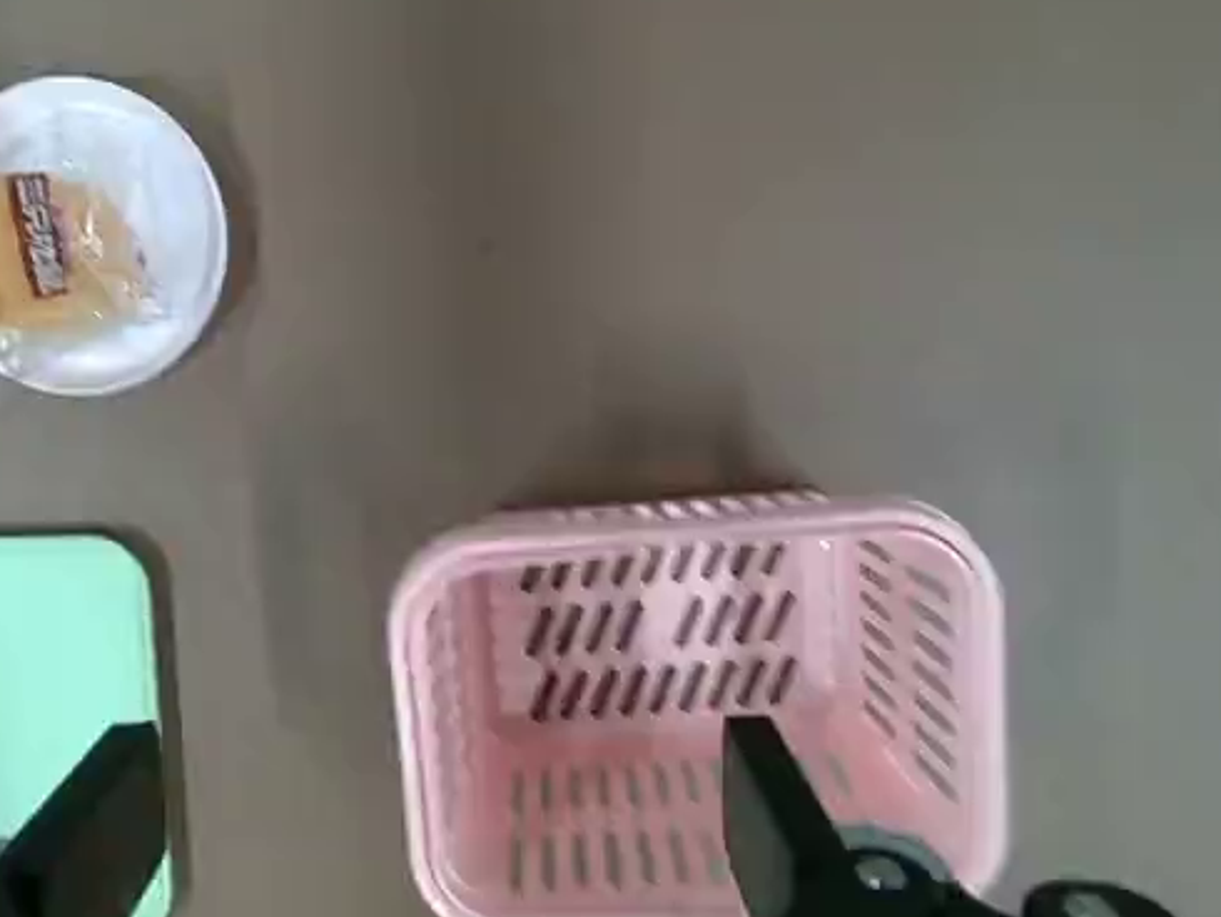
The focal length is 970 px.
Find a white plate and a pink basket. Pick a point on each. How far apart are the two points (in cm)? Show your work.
White plate: pixel (88, 125), depth ≈ 56.9 cm
Pink basket: pixel (576, 649), depth ≈ 59.3 cm
Offset in the image plane ≈ 43.0 cm
Depth offset = 59.3 − 56.9 = 2.4 cm
Straight-line distance = √(offset in the image plane² + depth offset²) = √(43.0² + 2.4²) = 43.1 cm
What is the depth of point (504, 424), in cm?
58.0
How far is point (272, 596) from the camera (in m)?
0.597
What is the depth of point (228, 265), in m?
0.579
